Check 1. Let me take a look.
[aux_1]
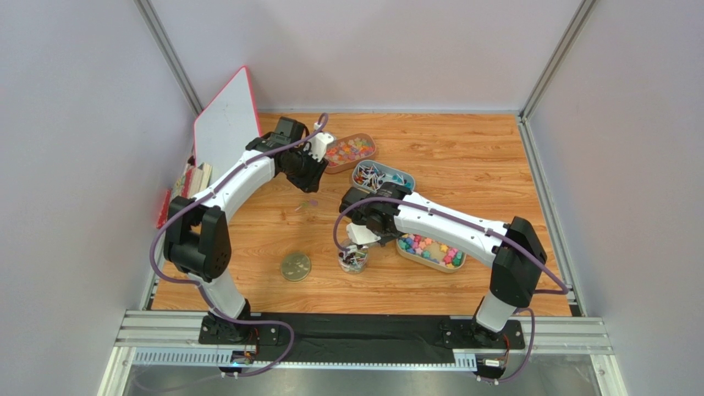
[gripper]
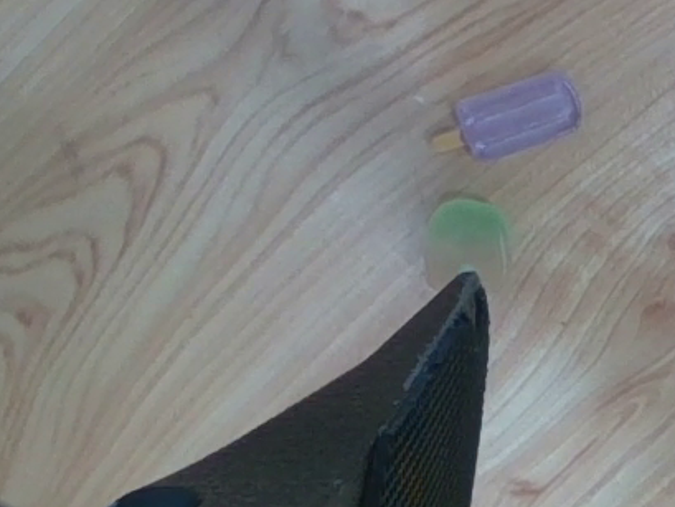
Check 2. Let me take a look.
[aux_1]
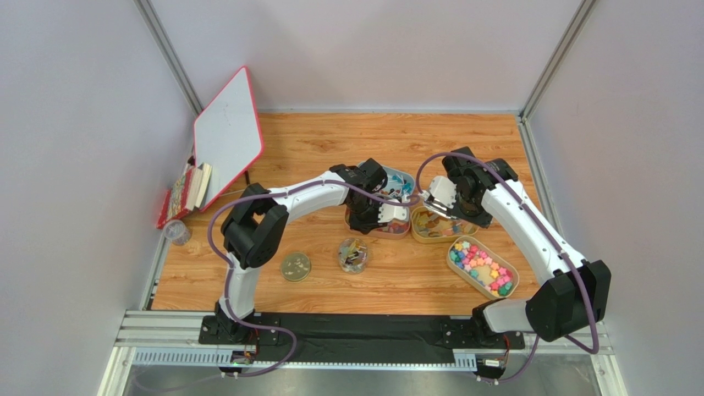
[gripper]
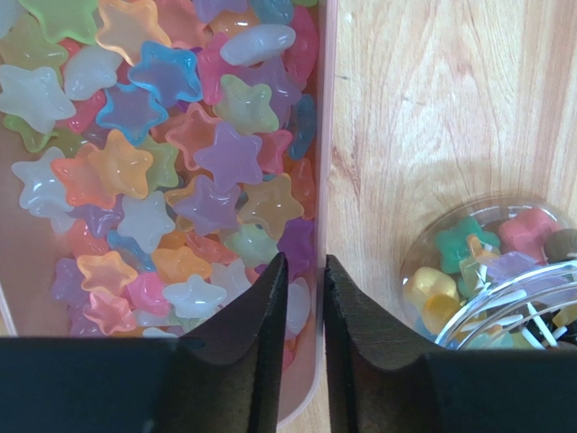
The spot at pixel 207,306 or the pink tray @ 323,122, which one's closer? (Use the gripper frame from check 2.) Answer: pink tray @ 323,122
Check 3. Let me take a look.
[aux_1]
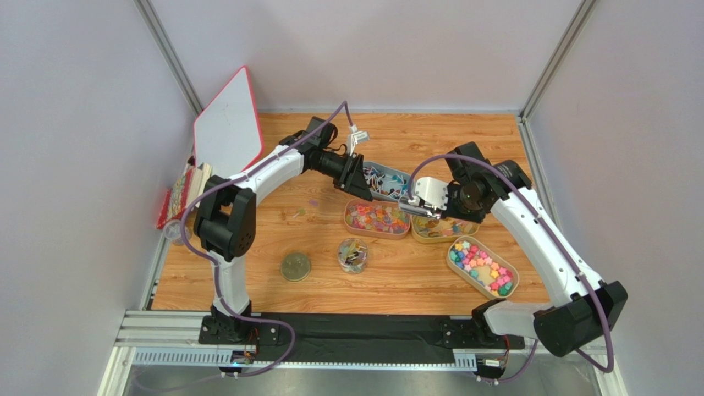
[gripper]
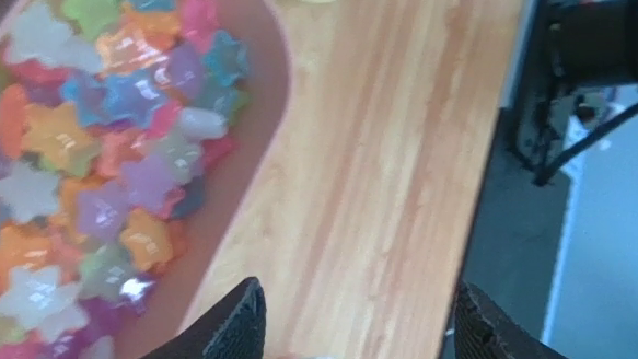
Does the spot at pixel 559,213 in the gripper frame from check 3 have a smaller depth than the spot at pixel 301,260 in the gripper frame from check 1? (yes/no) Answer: no
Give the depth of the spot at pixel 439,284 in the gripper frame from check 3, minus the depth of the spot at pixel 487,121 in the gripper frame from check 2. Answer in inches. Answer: 11.0
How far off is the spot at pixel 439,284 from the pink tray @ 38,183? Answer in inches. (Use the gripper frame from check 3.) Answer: 10.4
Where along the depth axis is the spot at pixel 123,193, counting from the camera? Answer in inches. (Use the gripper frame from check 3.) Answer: 9.8
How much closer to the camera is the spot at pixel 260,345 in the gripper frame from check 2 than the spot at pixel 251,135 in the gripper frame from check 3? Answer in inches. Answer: 8.1
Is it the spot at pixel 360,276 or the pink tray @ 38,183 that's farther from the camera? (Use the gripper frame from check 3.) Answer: spot at pixel 360,276
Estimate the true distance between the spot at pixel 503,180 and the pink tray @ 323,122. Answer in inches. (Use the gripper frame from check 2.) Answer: 3.2
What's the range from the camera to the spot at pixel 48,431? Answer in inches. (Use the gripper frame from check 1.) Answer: 11.8
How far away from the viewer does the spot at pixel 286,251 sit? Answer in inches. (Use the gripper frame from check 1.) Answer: 10.6
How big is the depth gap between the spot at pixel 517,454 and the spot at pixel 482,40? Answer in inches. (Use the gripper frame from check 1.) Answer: 1.5
